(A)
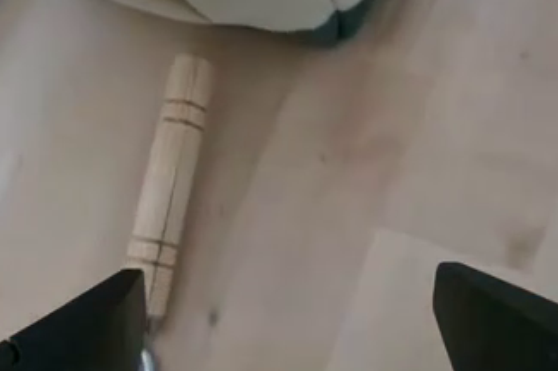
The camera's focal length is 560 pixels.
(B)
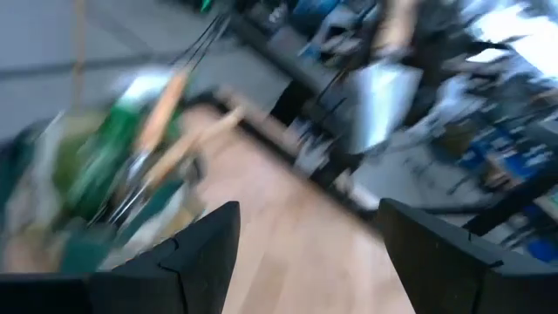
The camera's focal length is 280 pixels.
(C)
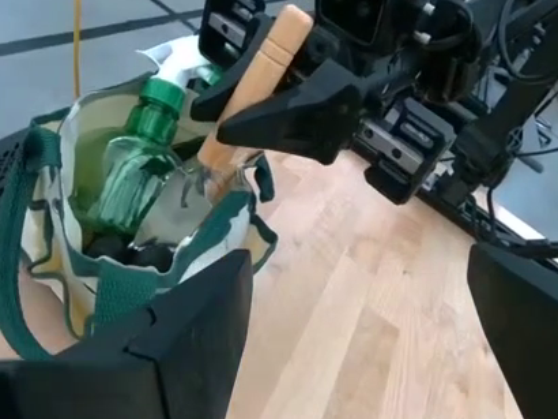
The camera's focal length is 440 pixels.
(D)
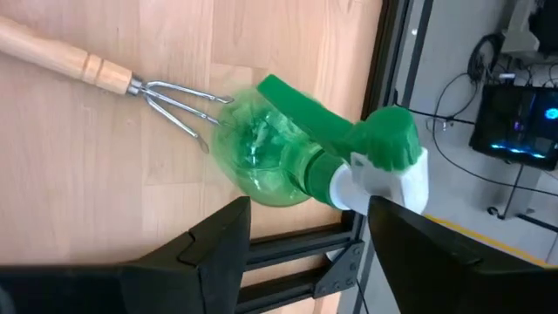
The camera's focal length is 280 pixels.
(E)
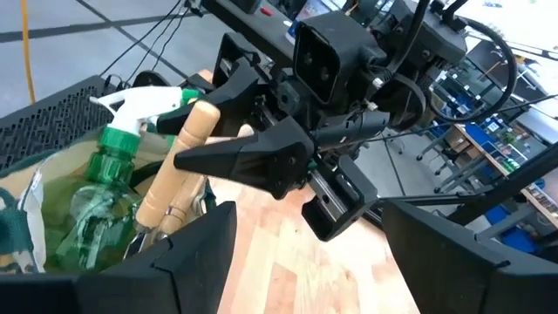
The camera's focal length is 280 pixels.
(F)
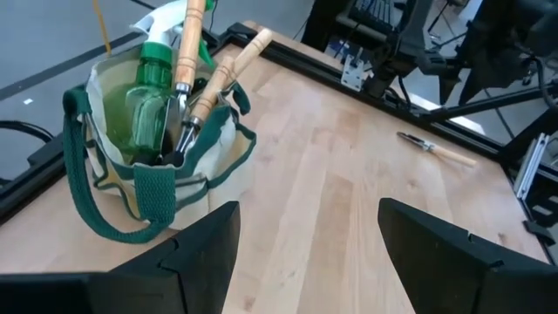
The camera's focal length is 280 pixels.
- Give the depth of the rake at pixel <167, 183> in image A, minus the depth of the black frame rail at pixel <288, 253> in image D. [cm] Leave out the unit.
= -8.8
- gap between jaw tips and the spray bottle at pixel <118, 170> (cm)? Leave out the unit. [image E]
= 18.4
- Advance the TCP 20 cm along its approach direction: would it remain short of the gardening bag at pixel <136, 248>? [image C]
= no
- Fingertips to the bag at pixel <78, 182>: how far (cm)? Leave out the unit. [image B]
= 23.7
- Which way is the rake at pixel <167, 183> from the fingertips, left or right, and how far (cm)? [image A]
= 3.4 to the left
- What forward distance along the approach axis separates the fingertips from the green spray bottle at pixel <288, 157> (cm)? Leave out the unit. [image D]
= 7.0
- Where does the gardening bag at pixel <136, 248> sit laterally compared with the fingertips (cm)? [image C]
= 11.4 to the left
